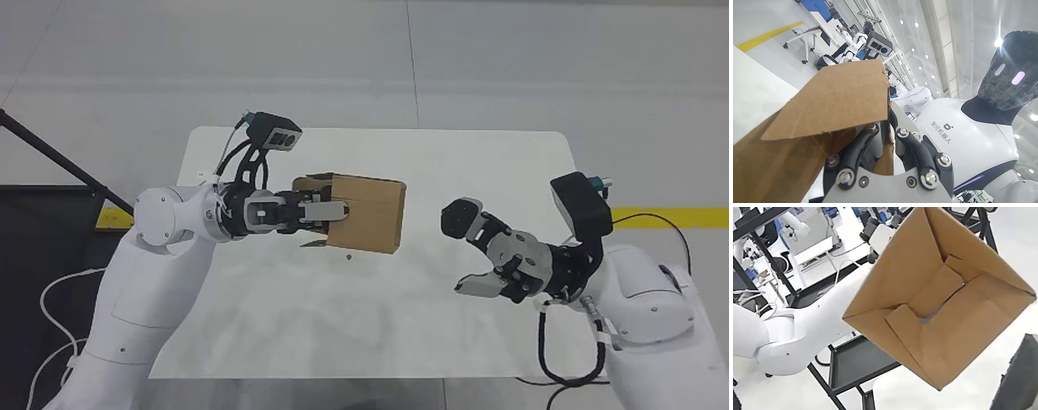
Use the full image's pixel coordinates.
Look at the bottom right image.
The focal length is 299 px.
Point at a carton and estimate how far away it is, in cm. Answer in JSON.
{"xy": [933, 295], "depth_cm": 19.8}
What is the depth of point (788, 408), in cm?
183.5
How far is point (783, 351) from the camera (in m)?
0.528
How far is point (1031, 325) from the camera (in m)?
0.672
